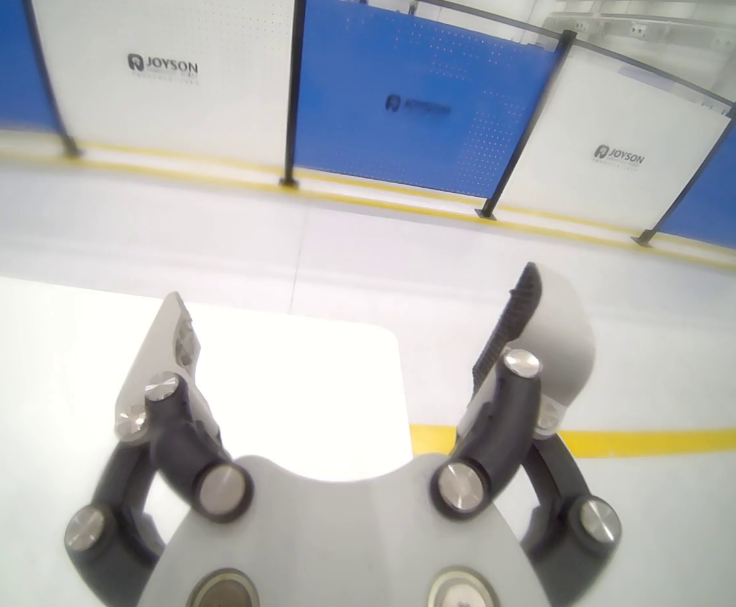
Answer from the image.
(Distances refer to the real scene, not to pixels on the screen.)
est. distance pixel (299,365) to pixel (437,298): 3.9 feet
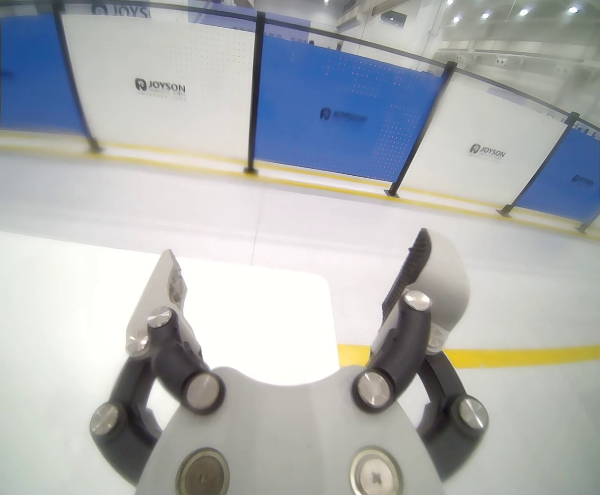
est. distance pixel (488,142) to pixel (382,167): 3.3 feet
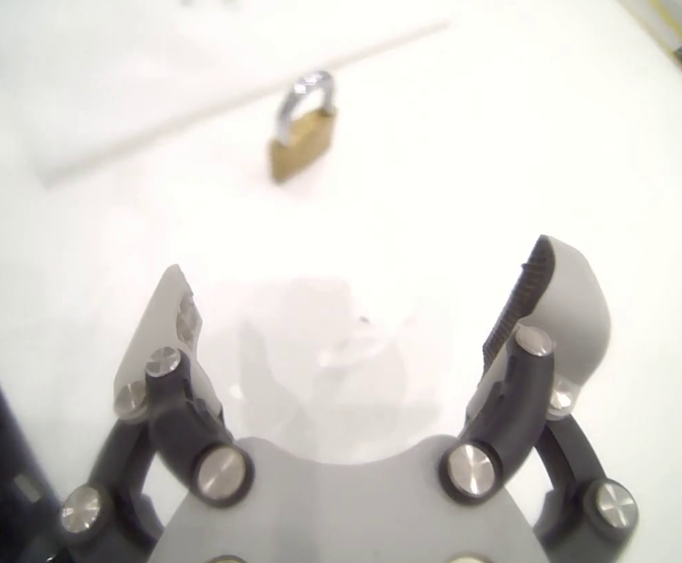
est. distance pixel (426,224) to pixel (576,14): 1.0 feet
